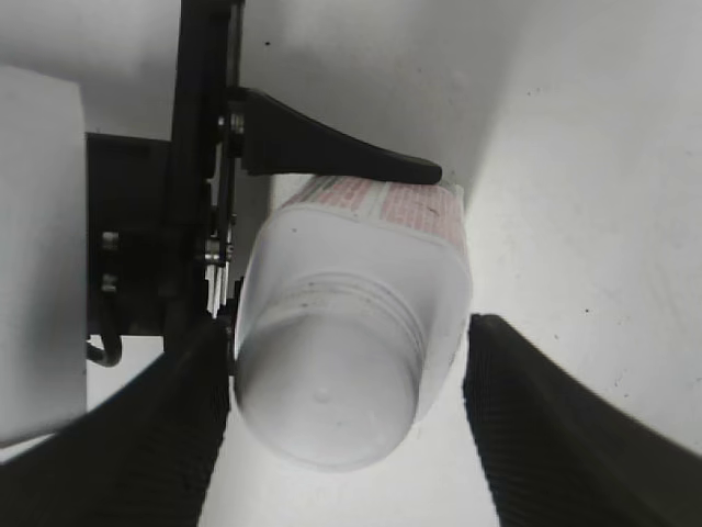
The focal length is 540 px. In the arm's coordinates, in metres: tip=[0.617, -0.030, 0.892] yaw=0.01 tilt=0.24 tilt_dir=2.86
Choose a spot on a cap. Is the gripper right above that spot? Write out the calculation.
Cap: pixel (326, 402)
Going straight down, the gripper lands at: (348, 356)
Gap right in the picture: about -0.002 m
Gap up in the picture: about -0.002 m
Picture right, in the arm's axes = (cos(yaw), sin(yaw)) = (cos(0.01), sin(0.01)) = (1.000, 0.010)
Picture up, in the arm's axes = (-sin(yaw), cos(yaw)) = (-0.010, 1.000)
Move = gap right * picture right + gap up * picture up = -0.002 * (1.000, 0.010) + (-0.002) * (-0.010, 1.000) = (-0.002, -0.002) m
New position = tip + move = (0.617, -0.030) + (-0.002, -0.002) = (0.615, -0.032) m
Length of the move = sqrt((-0.002)^2 + (-0.002)^2) = 0.003 m
Lined up (within 0.02 m)? 0.003 < 0.02, so yes
